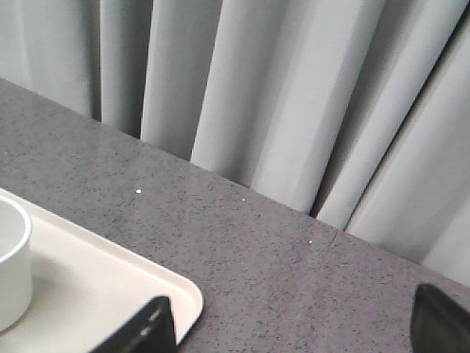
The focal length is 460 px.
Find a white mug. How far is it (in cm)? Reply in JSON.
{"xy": [9, 218], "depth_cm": 39.4}
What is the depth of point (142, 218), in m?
0.541
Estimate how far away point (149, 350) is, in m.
0.095
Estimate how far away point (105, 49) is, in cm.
61.9
